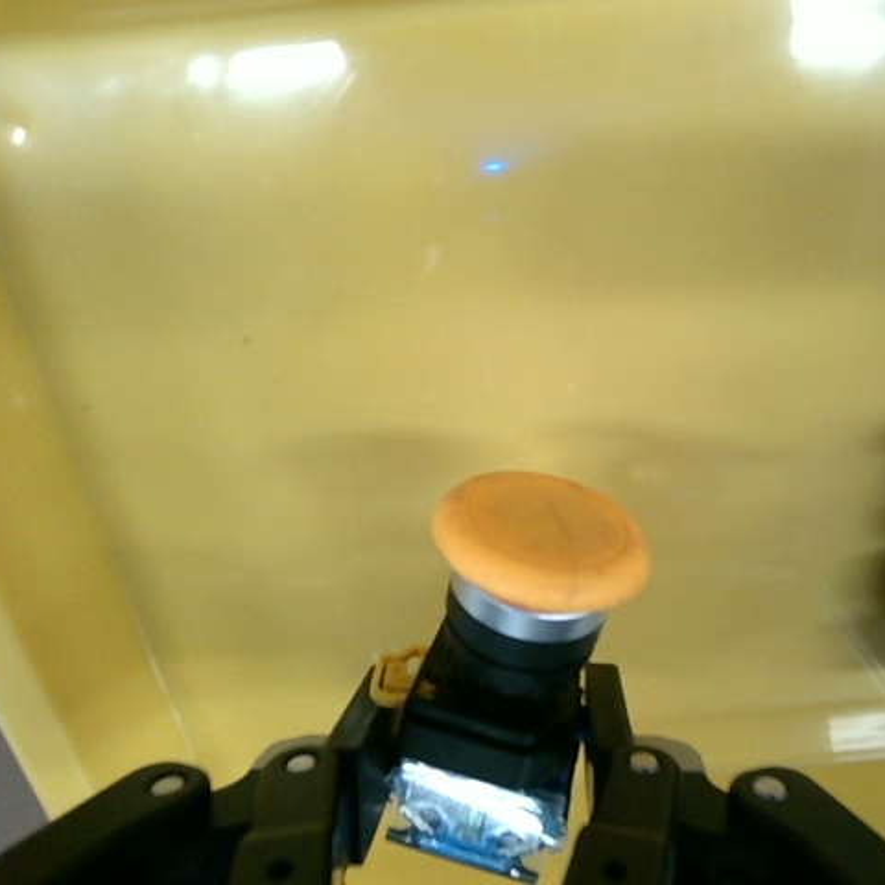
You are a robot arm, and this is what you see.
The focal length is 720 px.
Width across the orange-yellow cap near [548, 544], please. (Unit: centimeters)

3.7 cm

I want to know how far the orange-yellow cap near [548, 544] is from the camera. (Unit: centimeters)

12.1 cm

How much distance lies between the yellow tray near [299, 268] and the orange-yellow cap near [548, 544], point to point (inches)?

3.6 in

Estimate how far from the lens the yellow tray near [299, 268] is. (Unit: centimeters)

16.2 cm

